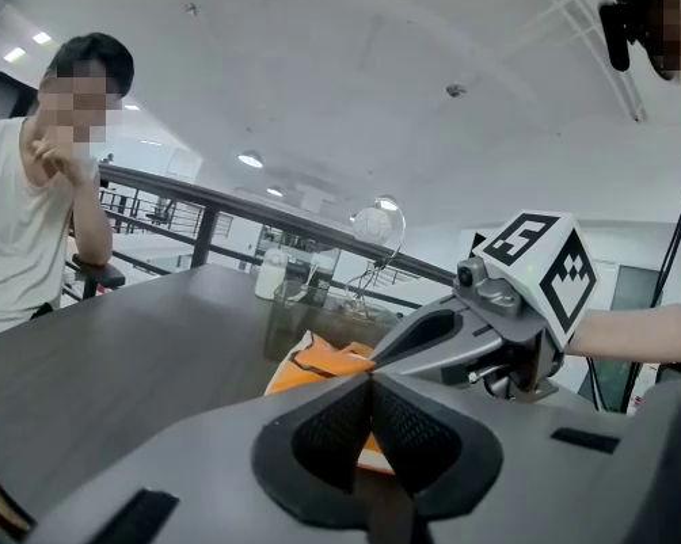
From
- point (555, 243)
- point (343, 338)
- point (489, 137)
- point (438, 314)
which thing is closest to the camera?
point (555, 243)

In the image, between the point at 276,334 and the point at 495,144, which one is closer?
the point at 276,334

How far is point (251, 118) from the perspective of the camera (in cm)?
360.1

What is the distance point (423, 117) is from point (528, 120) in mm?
1617

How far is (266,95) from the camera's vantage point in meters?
3.009

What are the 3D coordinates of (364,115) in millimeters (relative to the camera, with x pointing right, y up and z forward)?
(328, 2696, 3026)

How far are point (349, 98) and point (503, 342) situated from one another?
12.840 ft

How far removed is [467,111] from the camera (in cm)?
223.1

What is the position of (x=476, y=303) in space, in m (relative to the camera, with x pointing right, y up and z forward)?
(0.107, -0.025, 0.138)

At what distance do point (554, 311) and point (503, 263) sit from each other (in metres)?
0.046

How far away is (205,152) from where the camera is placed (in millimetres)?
4075

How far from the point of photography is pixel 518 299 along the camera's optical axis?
0.103 meters

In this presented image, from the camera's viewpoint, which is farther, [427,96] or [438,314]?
[427,96]

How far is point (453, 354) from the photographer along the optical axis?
11.4 centimetres

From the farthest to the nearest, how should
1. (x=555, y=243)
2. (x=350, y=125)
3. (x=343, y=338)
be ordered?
(x=350, y=125) > (x=343, y=338) > (x=555, y=243)

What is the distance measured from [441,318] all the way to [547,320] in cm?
8.7

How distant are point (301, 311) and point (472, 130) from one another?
3873mm

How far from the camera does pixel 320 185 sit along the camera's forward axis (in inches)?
198.93

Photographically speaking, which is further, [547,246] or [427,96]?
[427,96]

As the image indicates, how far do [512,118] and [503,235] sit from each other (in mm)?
3675

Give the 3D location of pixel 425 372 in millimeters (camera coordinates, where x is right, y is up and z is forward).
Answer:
(54, -67, 118)

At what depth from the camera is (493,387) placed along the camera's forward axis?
124 millimetres

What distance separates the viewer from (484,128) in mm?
2337
